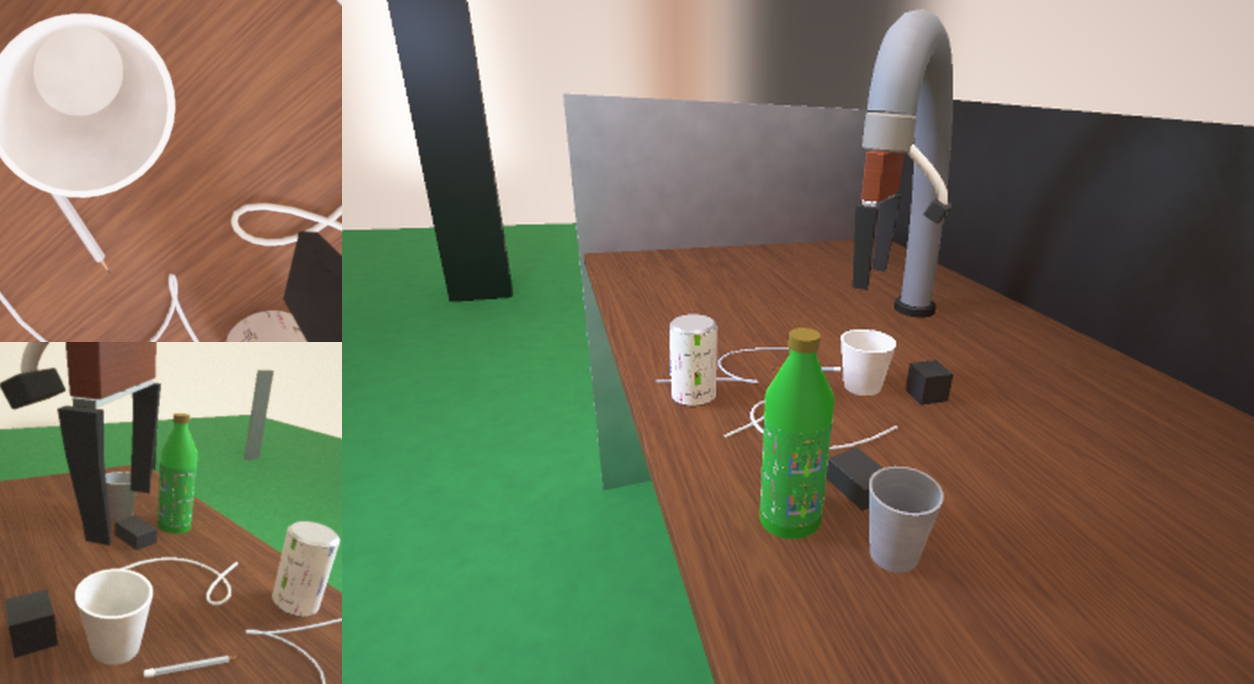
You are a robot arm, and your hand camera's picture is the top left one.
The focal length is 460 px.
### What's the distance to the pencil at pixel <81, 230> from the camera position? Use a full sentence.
The distance between the lens and the pencil at pixel <81, 230> is 31.7 centimetres.

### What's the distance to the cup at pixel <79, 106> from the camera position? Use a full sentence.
The distance between the lens and the cup at pixel <79, 106> is 28.2 centimetres.

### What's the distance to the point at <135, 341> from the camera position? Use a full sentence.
The distance between the lens and the point at <135, 341> is 38.0 centimetres.

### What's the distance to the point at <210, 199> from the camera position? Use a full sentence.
The distance between the lens and the point at <210, 199> is 33.4 centimetres.

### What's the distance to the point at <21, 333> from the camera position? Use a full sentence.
The distance between the lens and the point at <21, 333> is 35.6 centimetres.

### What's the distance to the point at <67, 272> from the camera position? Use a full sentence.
The distance between the lens and the point at <67, 272> is 33.9 centimetres.

